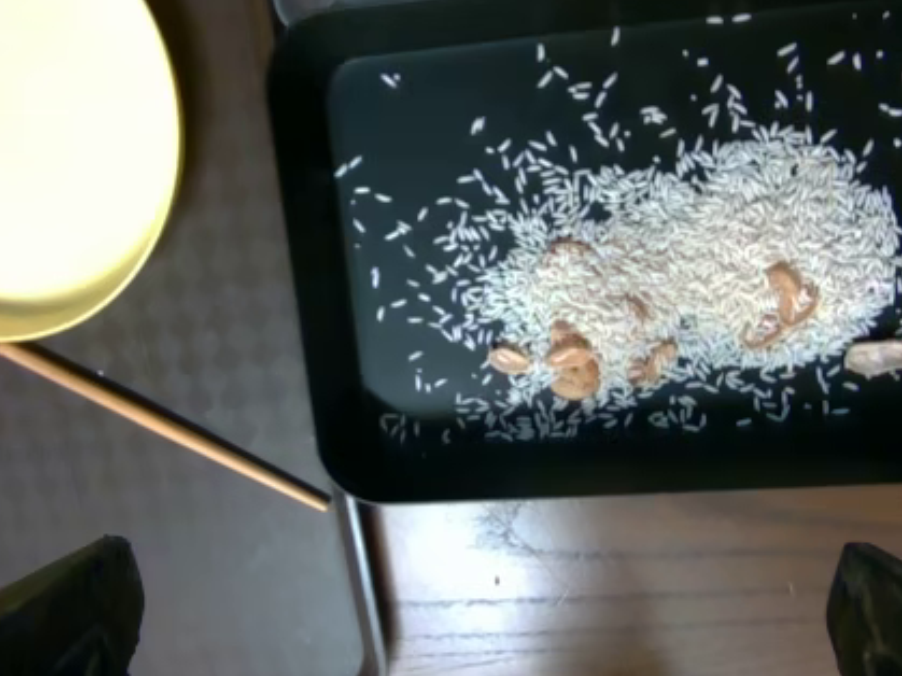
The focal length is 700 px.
Would the hand remain short of the wooden chopstick following a 40 cm forward move along its axis? (Y/N) N
Horizontal alignment with the wooden chopstick requires moving which way, left or right? I'd say left.
